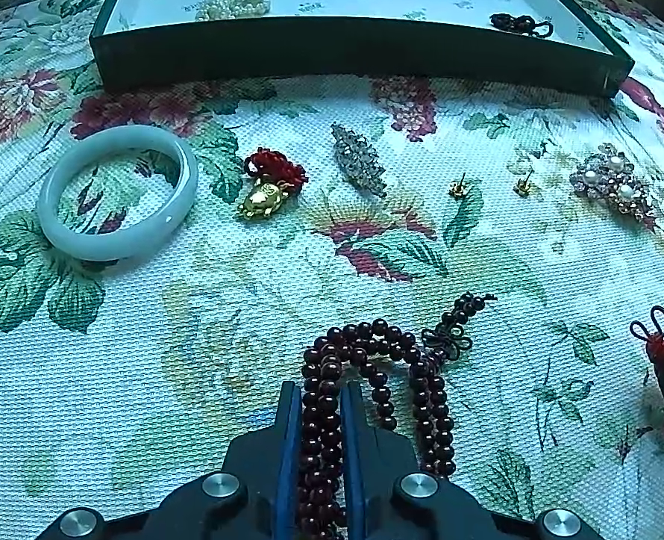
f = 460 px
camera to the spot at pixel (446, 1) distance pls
Around 30.7 cm.

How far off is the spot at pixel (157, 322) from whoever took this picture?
Roughly 14.8 cm from the viewpoint.

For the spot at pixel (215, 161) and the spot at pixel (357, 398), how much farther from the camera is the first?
Approximately 8.2 cm.

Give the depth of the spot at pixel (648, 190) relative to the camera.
That's 21.9 cm.

